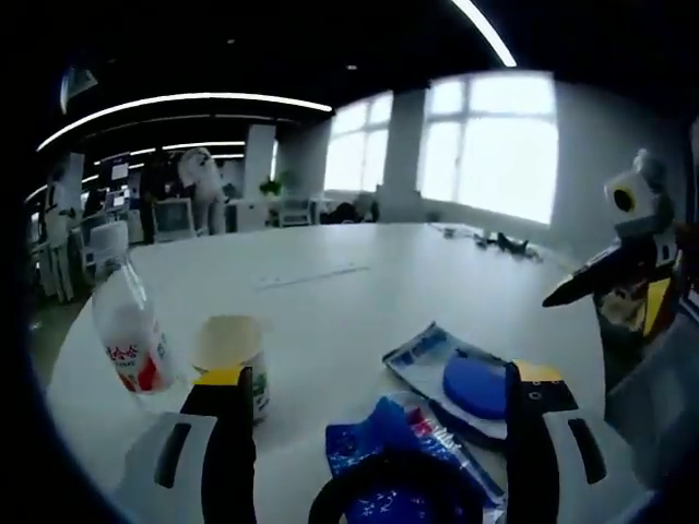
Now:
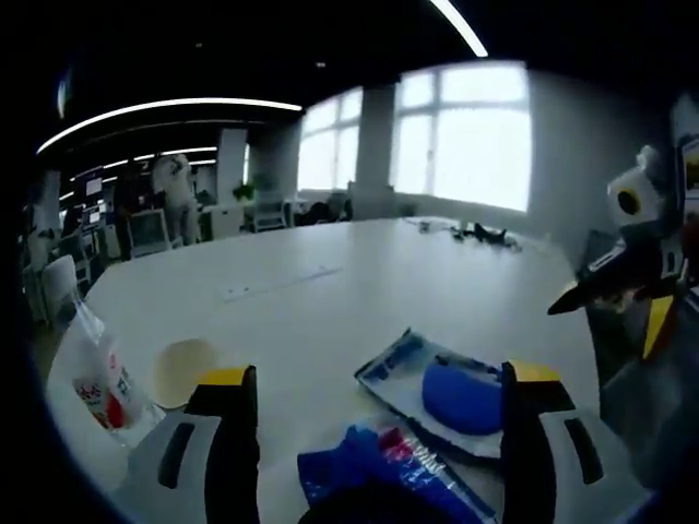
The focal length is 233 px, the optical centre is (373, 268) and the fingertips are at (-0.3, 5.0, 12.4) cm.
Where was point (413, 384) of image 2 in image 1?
[436, 371]
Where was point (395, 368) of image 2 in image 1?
[421, 356]
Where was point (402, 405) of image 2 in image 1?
[425, 388]
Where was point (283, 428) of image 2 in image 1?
[313, 402]
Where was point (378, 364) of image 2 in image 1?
[404, 351]
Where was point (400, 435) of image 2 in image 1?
[421, 414]
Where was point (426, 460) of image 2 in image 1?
[444, 438]
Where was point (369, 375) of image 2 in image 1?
[396, 360]
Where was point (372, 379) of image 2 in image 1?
[399, 364]
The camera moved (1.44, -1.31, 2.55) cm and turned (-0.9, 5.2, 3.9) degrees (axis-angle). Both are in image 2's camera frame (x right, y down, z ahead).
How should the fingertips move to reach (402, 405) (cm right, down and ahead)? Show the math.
Same point in image 1: (425, 388)
Lens distortion: too large to triangulate
Estimated depth ~ 18.9 cm
Right of the camera ~ 2.7 cm
Down from the camera ~ 12.8 cm
From the fingertips = (right, down, depth) - fingertips = (2.7, 12.8, 18.9) - (-0.3, 5.0, 12.4) = (3.0, 7.8, 6.5) cm
Would the fingertips close on that exact spot? no
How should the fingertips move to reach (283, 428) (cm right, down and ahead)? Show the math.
Same point in image 1: (313, 402)
Lens distortion: too large to triangulate
Estimated depth ~ 16.1 cm
Right of the camera ~ -8.1 cm
Down from the camera ~ 14.4 cm
From the fingertips = (right, down, depth) - fingertips = (-8.1, 14.4, 16.1) - (-0.3, 5.0, 12.4) = (-7.8, 9.4, 3.7) cm
Would the fingertips close on that exact spot? no
